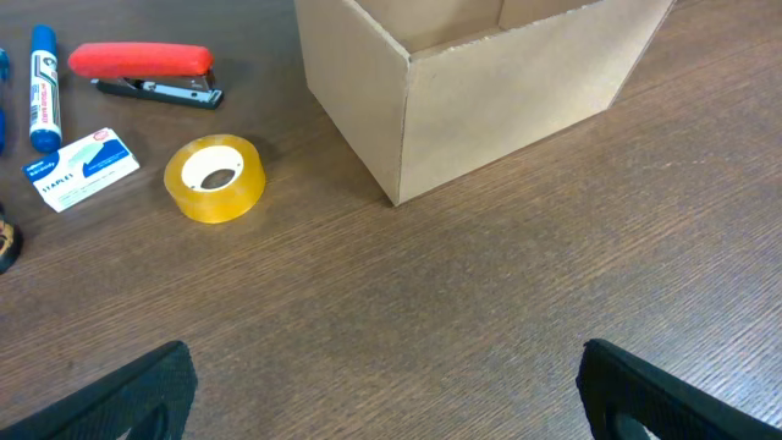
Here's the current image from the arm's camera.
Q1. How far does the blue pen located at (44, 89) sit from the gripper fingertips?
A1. Roughly 0.322 meters.

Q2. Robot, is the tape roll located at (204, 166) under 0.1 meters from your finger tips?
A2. No.

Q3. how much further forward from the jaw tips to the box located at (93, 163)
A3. Roughly 0.157 meters.

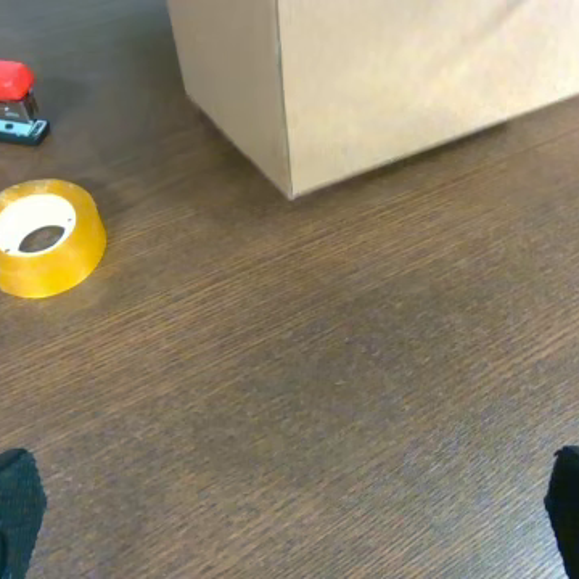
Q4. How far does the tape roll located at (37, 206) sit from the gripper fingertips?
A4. Roughly 0.205 meters.

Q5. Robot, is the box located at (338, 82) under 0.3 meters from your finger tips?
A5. Yes.

